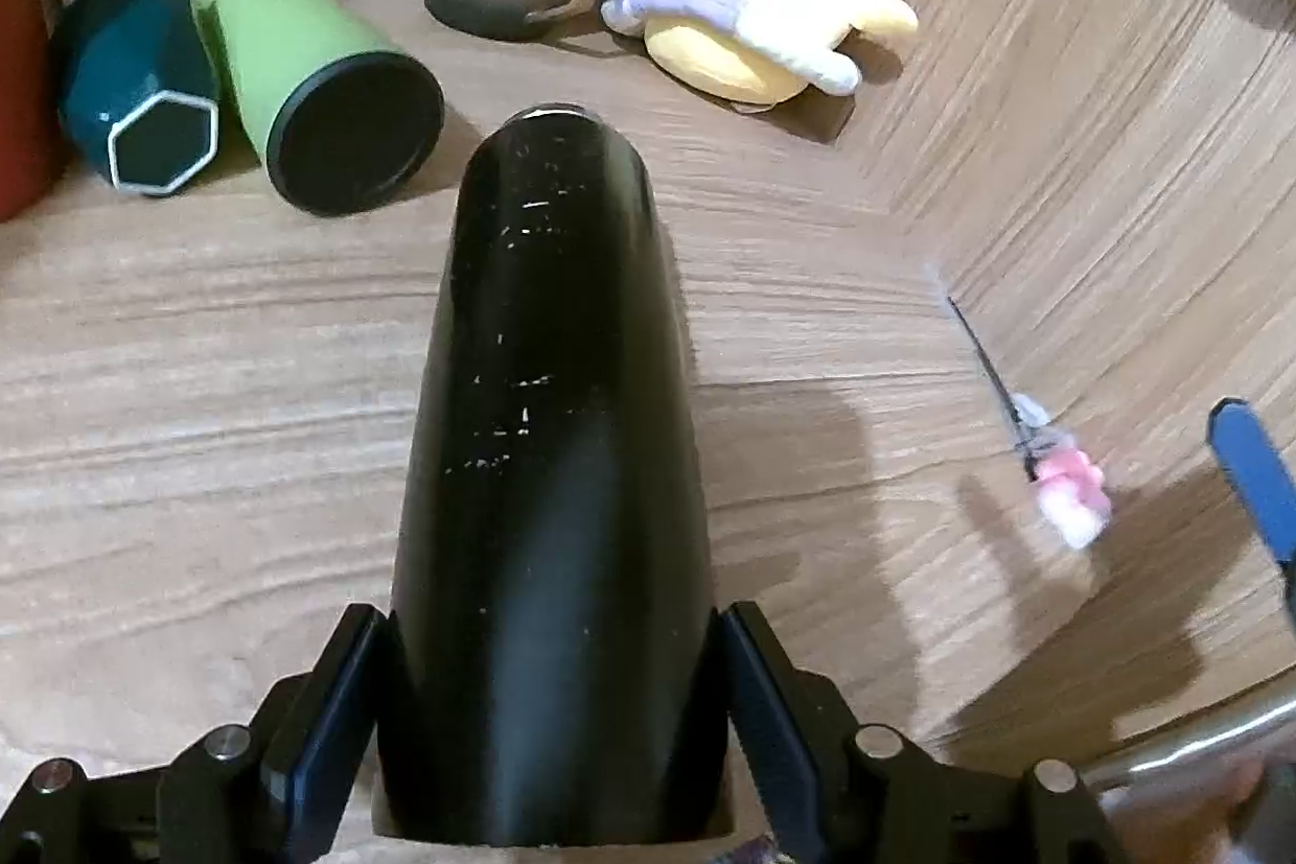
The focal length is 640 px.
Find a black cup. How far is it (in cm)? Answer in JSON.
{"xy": [551, 510], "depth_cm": 10.1}
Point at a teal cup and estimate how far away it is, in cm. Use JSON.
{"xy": [138, 82], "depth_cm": 15.5}
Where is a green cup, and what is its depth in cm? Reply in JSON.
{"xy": [316, 92], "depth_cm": 16.6}
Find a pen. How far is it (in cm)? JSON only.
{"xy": [1026, 426], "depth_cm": 27.8}
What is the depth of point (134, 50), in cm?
15.4
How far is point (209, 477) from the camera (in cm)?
15.0
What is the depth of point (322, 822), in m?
0.071
